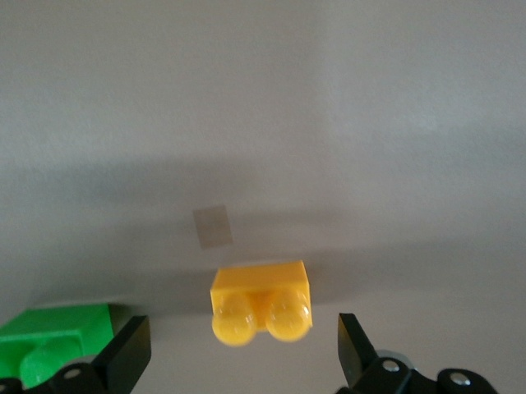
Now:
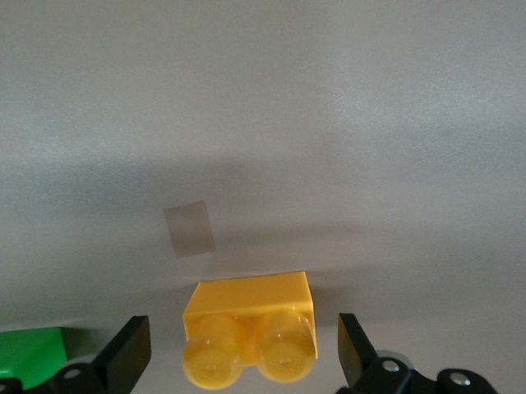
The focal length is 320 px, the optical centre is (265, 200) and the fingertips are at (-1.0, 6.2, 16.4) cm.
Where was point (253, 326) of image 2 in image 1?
[263, 300]
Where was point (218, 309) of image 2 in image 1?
[236, 288]
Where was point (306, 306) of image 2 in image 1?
[304, 286]
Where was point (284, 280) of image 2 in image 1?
[286, 266]
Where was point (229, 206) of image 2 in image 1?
[243, 207]
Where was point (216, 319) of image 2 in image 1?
[235, 295]
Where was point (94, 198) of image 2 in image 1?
[131, 198]
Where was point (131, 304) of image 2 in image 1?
[166, 284]
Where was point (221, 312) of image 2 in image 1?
[239, 290]
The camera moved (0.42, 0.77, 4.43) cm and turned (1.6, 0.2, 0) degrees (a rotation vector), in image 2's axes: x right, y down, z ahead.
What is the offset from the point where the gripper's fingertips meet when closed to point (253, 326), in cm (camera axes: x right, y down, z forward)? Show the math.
In image 1: (263, 300)
Lens distortion: small
Corrected for the turn = (263, 300) rotated by (-1.6, -0.2, 0) degrees = (262, 310)
Disparity in y = 310 - 326 = -16 px
Pixels from centre = 310 - 200 = 110 px
Depth = (focal length * move down - pixels from centre * move ahead) / disparity = (320 * 0.77 - 110 * 4.43) / (-16) = (246.4 - 487.3) / (-16) = -240.9 / (-16) = 15.1 cm
Right of the camera = (x - centre x) * depth / focal length = (253 - 265) * 15.1 / 320 = -0.6 cm
Down from the camera = (y - centre y) * depth / focal length = (326 - 200) * 15.1 / 320 = 5.9 cm
From the fingertips = (right, down, depth) - fingertips = (-0.6, 5.9, 15.1) - (-1.0, 6.2, 16.4) = (0.4, -0.3, -1.3) cm
Between the fingers? yes
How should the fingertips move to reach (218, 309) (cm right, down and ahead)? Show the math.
In image 1: (236, 288)
Lens distortion: small
Corrected for the turn = (236, 288) rotated by (-1.6, -0.2, 0) degrees = (235, 298)
Disparity in x = 235 - 218 = 17 px
Pixels from centre = 235 - 265 = -30 px
Depth = (focal length * move right - pixels from centre * move ahead) / disparity = (320 * 0.42 - (-30) * 4.43) / 17 = (134.4 - (-132.9)) / 17 = 267.3 / 17 = 15.7 cm
Right of the camera = (x - centre x) * depth / focal length = (218 - 265) * 15.7 / 320 = -2.3 cm
Down from the camera = (y - centre y) * depth / focal length = (309 - 200) * 15.7 / 320 = 5.3 cm
From the fingertips = (right, down, depth) - fingertips = (-2.3, 5.3, 15.7) - (-1.0, 6.2, 16.4) = (-1.3, -0.9, -0.7) cm
Between the fingers? yes
